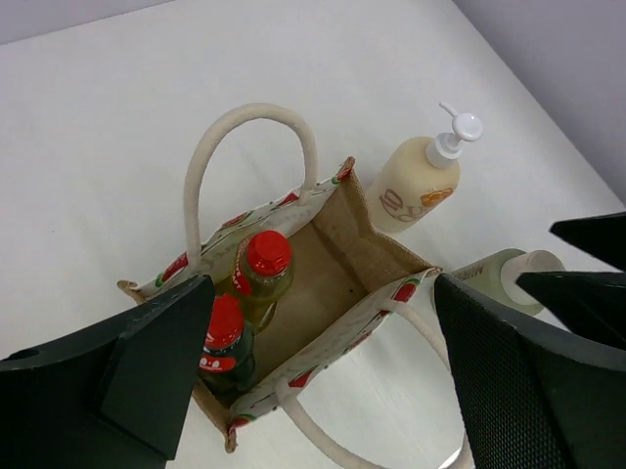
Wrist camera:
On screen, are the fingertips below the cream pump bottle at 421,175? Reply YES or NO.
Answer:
YES.
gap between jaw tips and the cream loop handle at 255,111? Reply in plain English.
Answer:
12.1 centimeters away.
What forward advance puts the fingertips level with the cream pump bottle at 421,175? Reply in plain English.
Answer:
Estimated 21.7 centimeters.
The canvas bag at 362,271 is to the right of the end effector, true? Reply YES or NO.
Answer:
YES.
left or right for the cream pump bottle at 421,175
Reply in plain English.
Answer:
Pretty sure it's right.
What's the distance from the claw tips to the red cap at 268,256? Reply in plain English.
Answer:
Approximately 10.0 centimeters.
